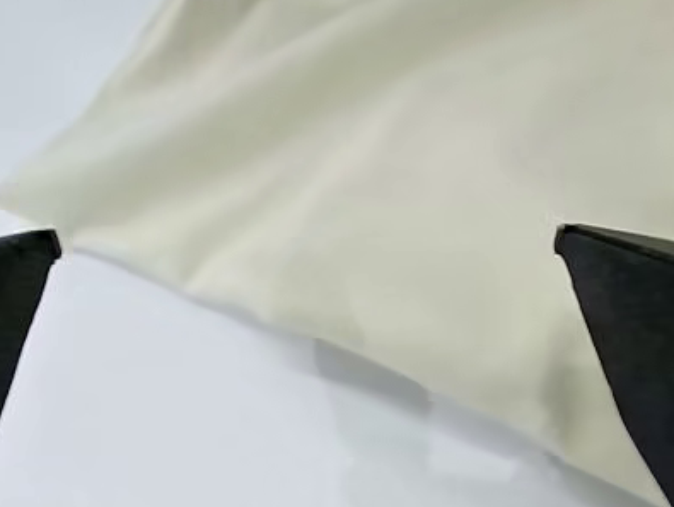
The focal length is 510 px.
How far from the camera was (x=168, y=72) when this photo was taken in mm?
253

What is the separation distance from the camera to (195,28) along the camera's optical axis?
253 millimetres

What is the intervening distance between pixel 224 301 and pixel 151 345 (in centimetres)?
3.4

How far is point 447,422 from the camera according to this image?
0.475 ft

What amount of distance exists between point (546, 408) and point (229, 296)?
4.34 inches

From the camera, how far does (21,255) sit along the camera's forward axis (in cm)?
8.8

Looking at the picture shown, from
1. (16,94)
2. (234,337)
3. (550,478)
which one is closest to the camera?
(550,478)

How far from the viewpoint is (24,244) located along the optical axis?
8.9 centimetres

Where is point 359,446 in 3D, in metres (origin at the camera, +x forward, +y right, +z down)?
(0.152, 0.006, 0.056)

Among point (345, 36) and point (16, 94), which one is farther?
point (16, 94)

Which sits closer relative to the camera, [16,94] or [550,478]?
[550,478]

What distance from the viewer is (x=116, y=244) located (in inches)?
8.75

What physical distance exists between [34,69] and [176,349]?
25.0 centimetres

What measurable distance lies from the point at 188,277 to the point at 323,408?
0.251ft

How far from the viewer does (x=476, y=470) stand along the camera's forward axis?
5.41 inches

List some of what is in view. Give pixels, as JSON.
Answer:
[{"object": "T-shirt", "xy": [516, 93]}]

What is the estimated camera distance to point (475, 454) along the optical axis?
13.9 cm

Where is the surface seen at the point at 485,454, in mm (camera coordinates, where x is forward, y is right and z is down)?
(138, 39, 53)
